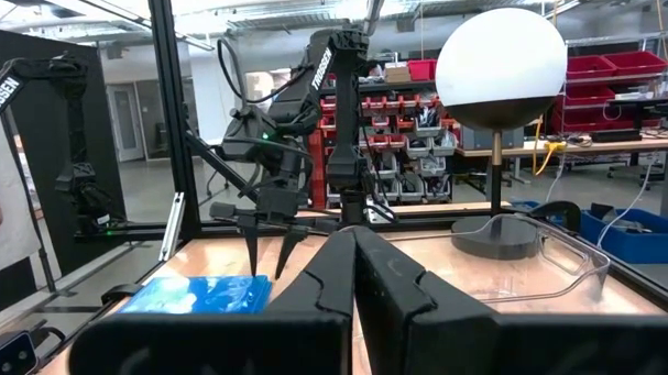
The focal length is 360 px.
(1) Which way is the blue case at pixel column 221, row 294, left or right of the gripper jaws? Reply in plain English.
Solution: It's left for the blue case at pixel column 221, row 294.
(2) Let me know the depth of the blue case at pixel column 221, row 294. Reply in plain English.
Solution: Looks like 48.0 centimetres.
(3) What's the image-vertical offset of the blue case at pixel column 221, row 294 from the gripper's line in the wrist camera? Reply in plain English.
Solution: 25.9 centimetres down.
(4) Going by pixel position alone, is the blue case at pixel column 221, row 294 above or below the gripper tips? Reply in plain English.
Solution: In the picture, the blue case at pixel column 221, row 294 is below the gripper tips.
